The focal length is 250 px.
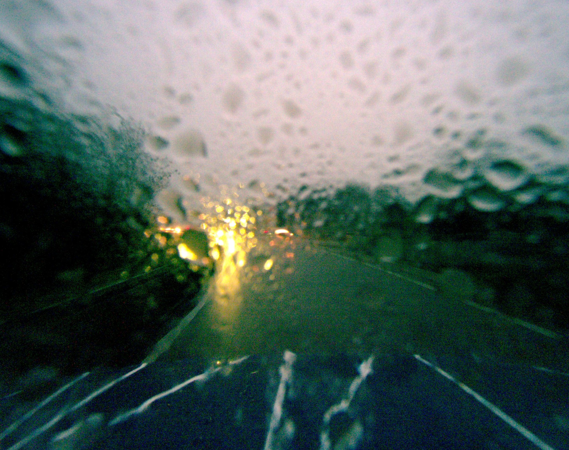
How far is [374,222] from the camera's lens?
64234 millimetres

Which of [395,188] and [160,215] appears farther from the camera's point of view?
[395,188]

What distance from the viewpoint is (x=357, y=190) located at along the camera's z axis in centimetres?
5985

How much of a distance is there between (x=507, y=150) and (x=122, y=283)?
46.3 m

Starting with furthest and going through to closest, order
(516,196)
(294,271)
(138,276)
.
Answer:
1. (516,196)
2. (294,271)
3. (138,276)

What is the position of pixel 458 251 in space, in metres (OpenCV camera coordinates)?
(5.30, 0.82, 7.26)

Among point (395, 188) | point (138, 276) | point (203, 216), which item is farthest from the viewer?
point (395, 188)

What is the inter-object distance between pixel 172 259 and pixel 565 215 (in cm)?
4314

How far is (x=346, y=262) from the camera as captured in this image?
355 inches

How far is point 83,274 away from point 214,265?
728cm

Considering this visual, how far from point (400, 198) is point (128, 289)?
59.7 meters

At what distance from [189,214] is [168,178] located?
57.0 ft

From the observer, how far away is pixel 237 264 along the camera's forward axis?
11.7 m

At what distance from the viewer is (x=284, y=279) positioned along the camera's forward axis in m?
7.81

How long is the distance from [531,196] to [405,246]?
39517 mm

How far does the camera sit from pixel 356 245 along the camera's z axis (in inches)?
500

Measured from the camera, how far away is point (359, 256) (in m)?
10.2

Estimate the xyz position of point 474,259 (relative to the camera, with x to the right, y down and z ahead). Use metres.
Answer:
(5.81, 1.06, 7.30)

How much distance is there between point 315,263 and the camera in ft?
30.7

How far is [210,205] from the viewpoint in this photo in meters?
9.55

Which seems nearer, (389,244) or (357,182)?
(389,244)

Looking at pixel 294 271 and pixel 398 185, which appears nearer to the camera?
pixel 294 271

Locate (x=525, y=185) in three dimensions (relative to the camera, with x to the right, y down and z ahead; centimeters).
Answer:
(3433, -562, 3398)
